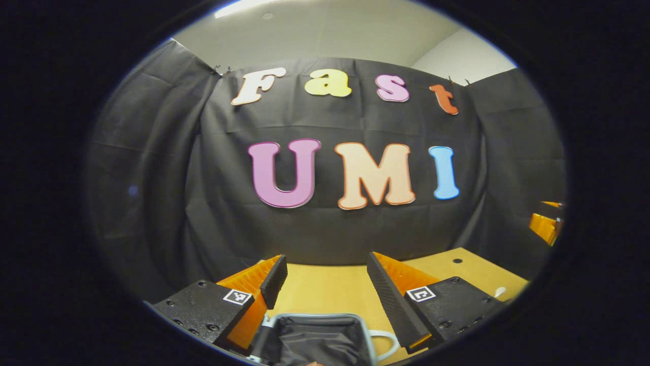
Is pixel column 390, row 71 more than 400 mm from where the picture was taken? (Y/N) Y
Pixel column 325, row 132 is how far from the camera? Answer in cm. 59.0 cm
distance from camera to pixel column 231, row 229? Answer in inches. 24.2 in
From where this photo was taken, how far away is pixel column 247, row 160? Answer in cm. 59.0 cm
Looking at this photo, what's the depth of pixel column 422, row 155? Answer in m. 0.592 m
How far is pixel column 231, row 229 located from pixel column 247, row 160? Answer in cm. 35.0 cm
